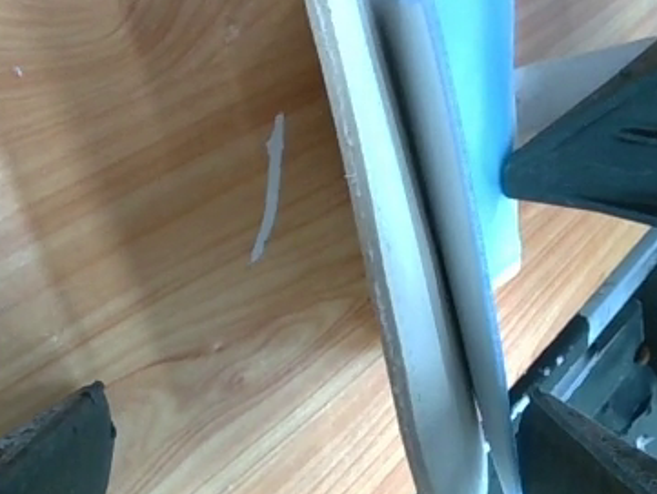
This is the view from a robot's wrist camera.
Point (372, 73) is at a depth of 130 millimetres.
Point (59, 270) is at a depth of 143 millimetres.
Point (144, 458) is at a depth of 160 millimetres.
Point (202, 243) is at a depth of 168 millimetres.
